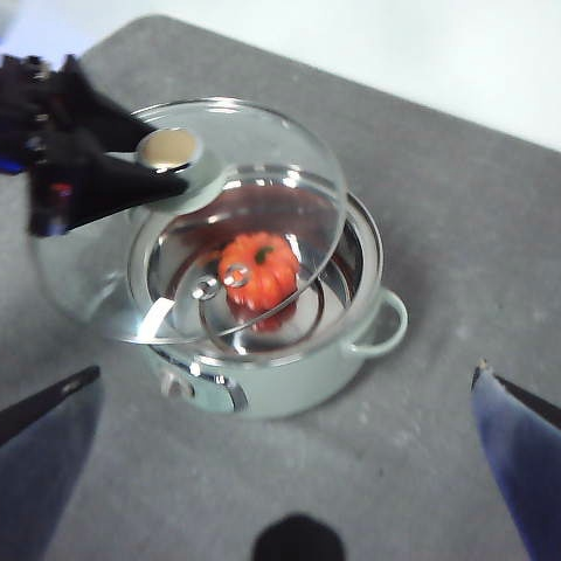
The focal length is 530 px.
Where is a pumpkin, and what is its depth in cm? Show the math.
Location: (257, 271)
Edge pixels: (238, 234), (274, 306)
Size in pixels = √((274 − 238)² + (306 − 234)²) = 80 px
Actual size ≈ 8.4 cm
Depth = focal length × actual size ÷ size in pixels = 530 × 8.4 ÷ 80 = 55.6 cm
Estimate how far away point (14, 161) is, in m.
0.331
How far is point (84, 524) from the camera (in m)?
0.482
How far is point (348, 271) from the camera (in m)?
0.533
